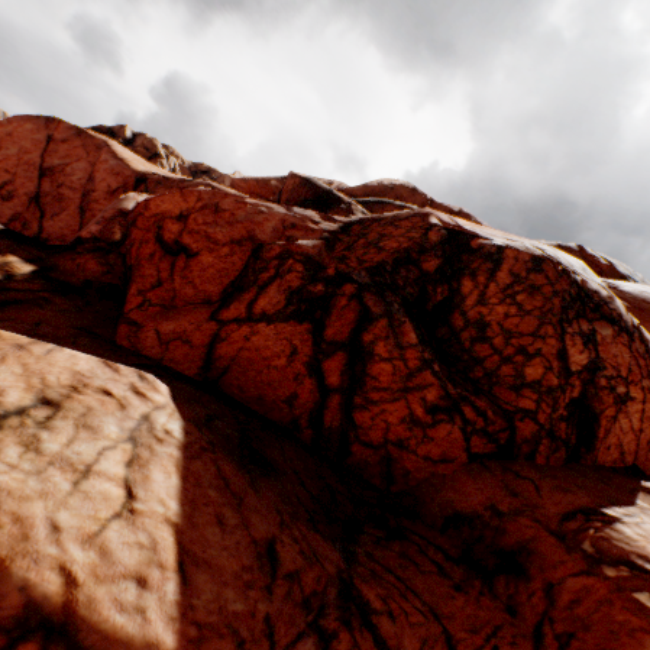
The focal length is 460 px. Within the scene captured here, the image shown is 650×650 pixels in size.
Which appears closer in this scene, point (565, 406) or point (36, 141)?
point (565, 406)

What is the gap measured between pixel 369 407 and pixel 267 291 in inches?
171

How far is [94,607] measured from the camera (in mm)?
4716

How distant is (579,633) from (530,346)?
21.4ft

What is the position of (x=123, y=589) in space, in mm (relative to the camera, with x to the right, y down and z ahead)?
(-2186, 2895, 5013)

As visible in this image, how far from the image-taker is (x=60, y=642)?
4489mm

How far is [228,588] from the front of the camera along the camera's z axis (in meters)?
5.82

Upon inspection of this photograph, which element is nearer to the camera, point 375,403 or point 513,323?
point 375,403

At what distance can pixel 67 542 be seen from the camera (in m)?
4.96

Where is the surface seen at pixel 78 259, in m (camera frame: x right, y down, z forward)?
(-8.97, -2.34, 17.25)

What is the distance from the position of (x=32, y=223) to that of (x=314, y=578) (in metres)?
27.8

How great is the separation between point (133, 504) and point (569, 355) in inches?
437

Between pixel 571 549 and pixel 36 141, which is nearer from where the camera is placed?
pixel 571 549

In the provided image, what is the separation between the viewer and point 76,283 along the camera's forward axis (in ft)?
55.2

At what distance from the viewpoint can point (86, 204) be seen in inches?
1029

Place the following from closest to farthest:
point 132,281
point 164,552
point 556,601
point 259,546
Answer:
point 164,552, point 259,546, point 556,601, point 132,281

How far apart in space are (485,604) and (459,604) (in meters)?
0.60

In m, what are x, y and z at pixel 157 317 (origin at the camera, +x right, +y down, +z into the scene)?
(-4.96, -0.19, 13.89)

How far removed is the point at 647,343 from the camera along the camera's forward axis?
46.7 ft

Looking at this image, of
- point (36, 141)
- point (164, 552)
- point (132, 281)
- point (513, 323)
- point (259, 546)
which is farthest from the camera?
point (36, 141)

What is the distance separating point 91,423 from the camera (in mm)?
6180

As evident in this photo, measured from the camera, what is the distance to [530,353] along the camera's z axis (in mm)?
12085

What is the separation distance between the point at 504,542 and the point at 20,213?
1169 inches
